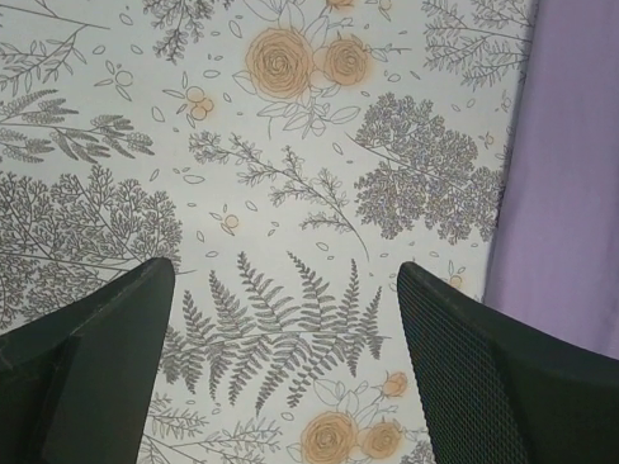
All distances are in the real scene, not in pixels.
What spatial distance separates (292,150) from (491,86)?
0.481 feet

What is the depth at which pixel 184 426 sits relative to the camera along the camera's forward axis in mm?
289

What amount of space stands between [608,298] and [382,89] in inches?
10.03

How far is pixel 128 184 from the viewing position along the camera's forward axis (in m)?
0.255

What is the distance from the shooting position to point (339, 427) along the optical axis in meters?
0.330

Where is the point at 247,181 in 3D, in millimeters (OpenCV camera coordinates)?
(-35, -28, 279)

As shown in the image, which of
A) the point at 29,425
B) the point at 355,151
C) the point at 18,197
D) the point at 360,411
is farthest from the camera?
the point at 360,411

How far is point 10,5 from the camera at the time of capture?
22.1 cm

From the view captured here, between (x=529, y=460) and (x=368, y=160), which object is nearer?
(x=529, y=460)

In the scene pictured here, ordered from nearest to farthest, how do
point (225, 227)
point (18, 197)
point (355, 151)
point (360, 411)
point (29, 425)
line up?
point (29, 425) → point (18, 197) → point (225, 227) → point (355, 151) → point (360, 411)

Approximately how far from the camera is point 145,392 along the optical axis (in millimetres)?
125

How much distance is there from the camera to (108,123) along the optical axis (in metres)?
0.246

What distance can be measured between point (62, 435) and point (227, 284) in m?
0.206

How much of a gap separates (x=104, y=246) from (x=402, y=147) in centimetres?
18.5

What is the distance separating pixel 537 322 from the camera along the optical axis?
36.8 cm

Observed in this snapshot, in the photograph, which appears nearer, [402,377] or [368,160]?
[368,160]

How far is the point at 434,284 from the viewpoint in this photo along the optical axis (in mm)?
122

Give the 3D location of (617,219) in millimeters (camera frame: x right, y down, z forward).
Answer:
(236, -10, 391)

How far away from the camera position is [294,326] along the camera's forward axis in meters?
0.306

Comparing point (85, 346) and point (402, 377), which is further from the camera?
point (402, 377)

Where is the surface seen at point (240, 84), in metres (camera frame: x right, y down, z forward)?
(-0.038, -0.081, 0.268)

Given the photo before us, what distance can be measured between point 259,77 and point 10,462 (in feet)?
0.781

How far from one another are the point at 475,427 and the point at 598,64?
0.359 m
